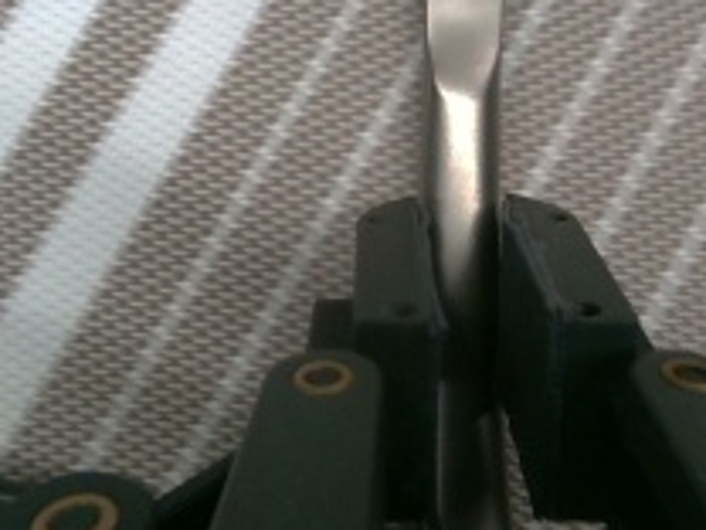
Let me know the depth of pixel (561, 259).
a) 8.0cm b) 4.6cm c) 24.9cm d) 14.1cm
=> a) 8.0cm
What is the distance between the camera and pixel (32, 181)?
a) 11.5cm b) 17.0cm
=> a) 11.5cm
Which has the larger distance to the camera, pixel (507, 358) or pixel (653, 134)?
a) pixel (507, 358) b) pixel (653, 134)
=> b) pixel (653, 134)
